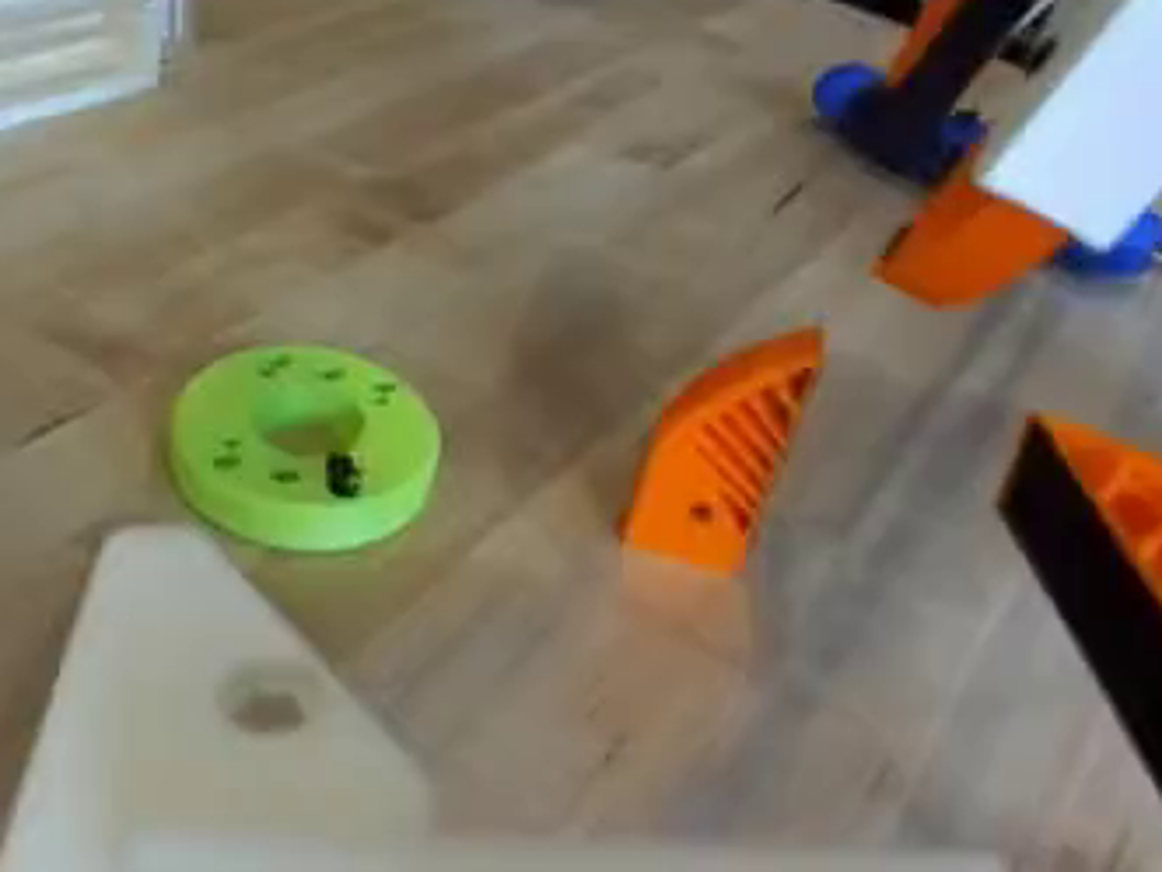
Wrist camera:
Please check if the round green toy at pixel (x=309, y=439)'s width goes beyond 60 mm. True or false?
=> true
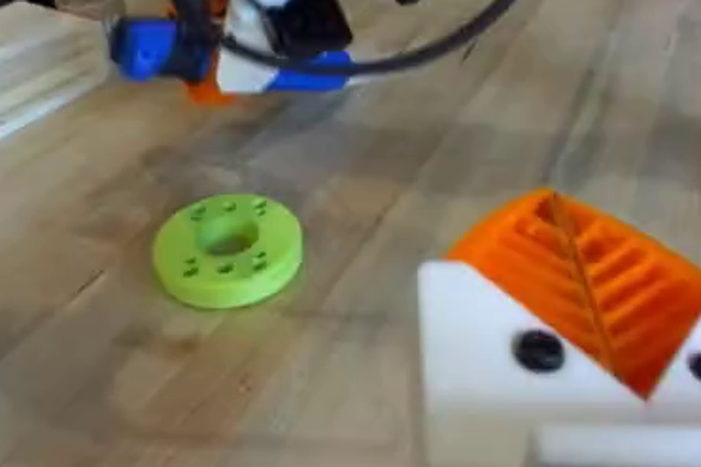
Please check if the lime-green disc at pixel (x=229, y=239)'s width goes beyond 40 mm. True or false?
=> true
